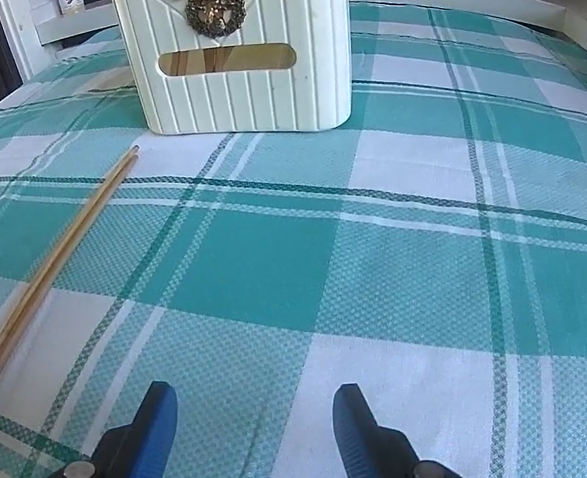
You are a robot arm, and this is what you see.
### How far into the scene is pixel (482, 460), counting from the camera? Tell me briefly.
It's about 12.1 centimeters away.

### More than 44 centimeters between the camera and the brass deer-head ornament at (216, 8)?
no

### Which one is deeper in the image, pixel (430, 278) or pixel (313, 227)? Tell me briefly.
The more distant is pixel (313, 227).

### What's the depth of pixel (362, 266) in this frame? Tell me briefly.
About 19.3 centimeters from the camera.

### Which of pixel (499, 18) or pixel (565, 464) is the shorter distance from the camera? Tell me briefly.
The closer one is pixel (565, 464).

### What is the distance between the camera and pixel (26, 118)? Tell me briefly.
About 39.3 centimeters from the camera.

